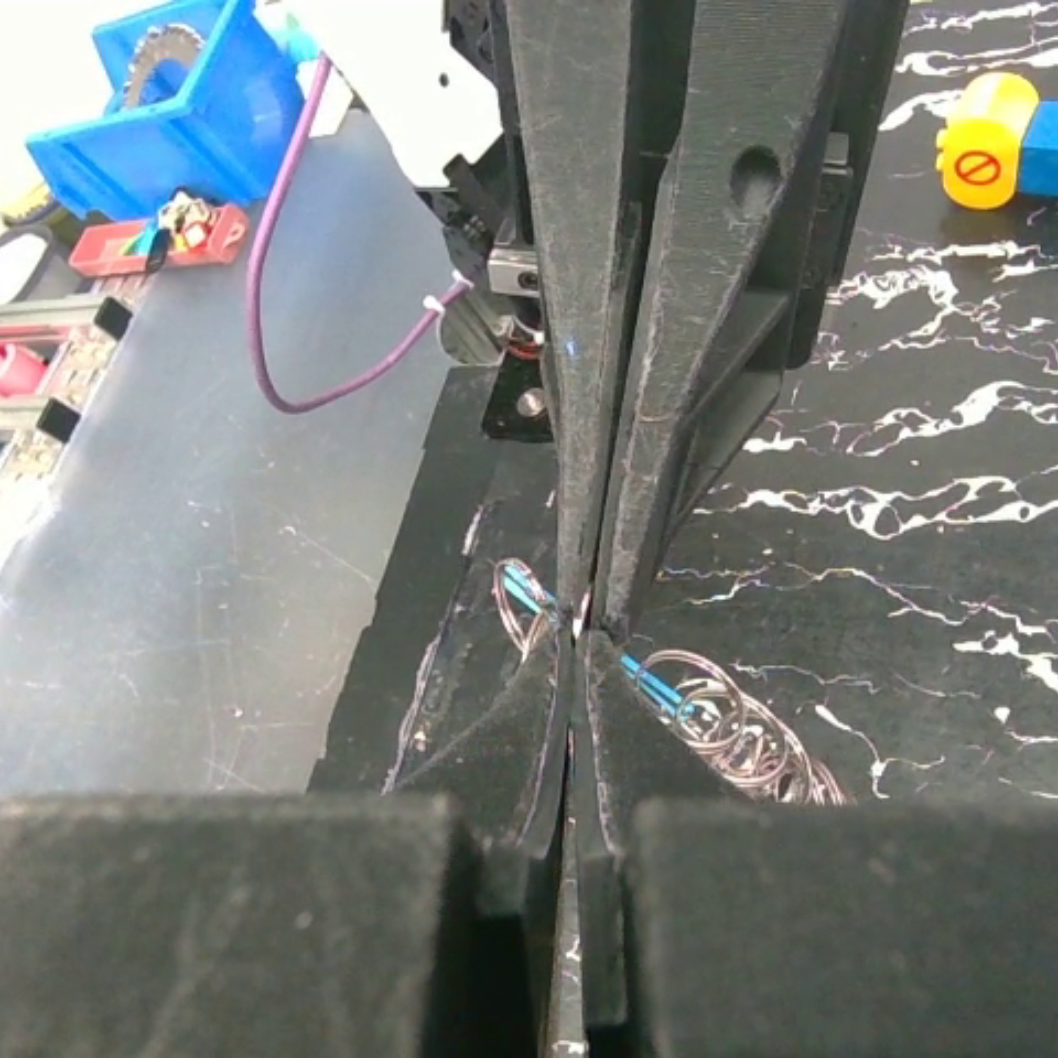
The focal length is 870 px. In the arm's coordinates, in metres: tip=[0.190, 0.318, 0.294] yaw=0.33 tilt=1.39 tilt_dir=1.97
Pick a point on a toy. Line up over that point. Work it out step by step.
Toy: at (1010, 144)
Where the gripper would land: (803, 873)
Gap right in the image ~ 0.154 m
Gap up in the image ~ 0.338 m
Image right, in the arm's axes = (cos(yaw), sin(yaw)) = (cos(0.33), sin(0.33)) = (0.946, 0.324)
Image up, in the arm's axes = (-sin(yaw), cos(yaw)) = (-0.324, 0.946)
Move = gap right * image right + gap up * image up = 0.154 * (0.946, 0.324) + 0.338 * (-0.324, 0.946) = (0.036, 0.370) m
Target = tip + move = (0.190, 0.318) + (0.036, 0.370) = (0.226, 0.688) m
Length of the move = sqrt(0.036**2 + 0.370**2) = 0.372 m
Lined up before moving (within 0.02 m)? 0.372 >= 0.02, so no
